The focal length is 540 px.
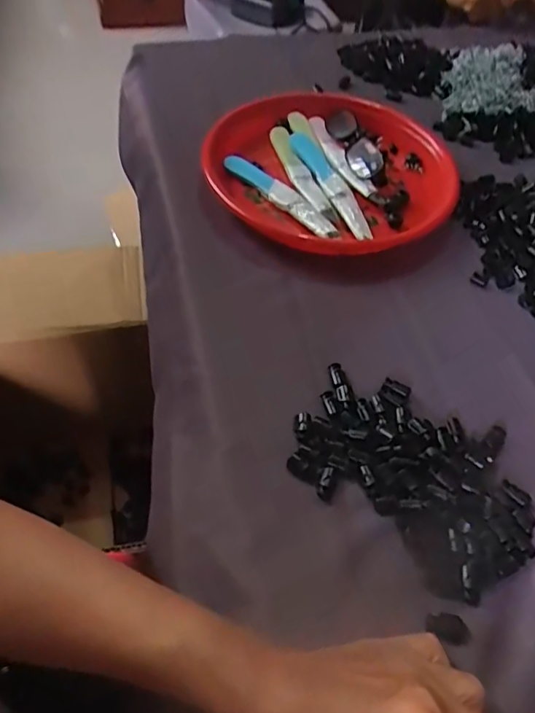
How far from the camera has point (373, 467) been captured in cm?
36.9

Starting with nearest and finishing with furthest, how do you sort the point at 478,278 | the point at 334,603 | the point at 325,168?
the point at 334,603, the point at 478,278, the point at 325,168

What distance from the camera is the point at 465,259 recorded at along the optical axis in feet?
1.687

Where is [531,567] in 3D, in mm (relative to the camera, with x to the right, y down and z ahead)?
(166, 133, 340)

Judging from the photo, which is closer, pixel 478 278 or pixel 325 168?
pixel 478 278

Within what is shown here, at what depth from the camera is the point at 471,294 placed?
1.643 ft

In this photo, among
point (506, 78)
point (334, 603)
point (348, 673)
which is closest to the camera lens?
point (348, 673)

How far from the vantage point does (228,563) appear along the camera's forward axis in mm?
340

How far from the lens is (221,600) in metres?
0.328

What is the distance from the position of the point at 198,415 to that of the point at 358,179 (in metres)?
0.311

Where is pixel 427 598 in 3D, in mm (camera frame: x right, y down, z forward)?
(96, 145, 324)

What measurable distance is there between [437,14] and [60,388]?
2.959ft

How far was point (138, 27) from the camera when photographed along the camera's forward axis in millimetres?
1630

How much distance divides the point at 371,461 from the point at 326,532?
58 millimetres

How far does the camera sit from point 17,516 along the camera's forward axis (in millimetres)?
308

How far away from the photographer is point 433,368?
520mm

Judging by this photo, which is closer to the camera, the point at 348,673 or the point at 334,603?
the point at 348,673

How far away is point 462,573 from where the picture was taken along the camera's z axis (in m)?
0.333

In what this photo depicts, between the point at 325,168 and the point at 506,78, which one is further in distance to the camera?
the point at 506,78

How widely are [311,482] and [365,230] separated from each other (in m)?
0.275

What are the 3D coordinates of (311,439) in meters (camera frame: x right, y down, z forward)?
(0.031, 0.059, 0.383)

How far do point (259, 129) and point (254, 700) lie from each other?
0.544 m

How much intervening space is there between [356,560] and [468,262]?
0.310 meters
